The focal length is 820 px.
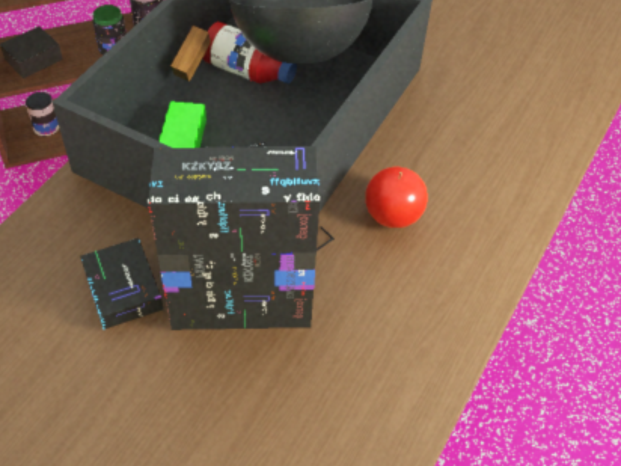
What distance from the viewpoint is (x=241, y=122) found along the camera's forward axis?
1.07m

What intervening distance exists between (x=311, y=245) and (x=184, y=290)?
0.476 ft

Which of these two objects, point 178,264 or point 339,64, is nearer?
point 178,264

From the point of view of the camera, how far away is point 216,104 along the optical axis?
3.585 feet

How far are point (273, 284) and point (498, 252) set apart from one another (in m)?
0.29

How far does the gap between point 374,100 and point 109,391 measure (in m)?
0.47

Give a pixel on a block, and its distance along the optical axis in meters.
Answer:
(190, 53), 1.062 meters

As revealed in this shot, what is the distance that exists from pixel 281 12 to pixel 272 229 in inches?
12.75

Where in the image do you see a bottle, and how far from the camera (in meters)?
[243,56], 1.083 meters

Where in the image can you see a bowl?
(302, 24)

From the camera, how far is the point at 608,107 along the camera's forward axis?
1.12 meters

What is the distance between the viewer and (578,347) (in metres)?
1.95

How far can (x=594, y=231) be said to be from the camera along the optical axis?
2.17 m

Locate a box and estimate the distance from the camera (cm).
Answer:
(235, 234), 75.2 cm

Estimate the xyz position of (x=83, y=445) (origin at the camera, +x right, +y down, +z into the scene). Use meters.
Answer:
(-0.223, 0.208, 0.800)

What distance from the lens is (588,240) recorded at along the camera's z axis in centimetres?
215.0

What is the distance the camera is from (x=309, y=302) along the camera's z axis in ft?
2.79

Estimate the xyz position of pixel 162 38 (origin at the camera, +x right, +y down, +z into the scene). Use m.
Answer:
(-0.194, -0.255, 1.055)

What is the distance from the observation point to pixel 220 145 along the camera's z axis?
104.7cm
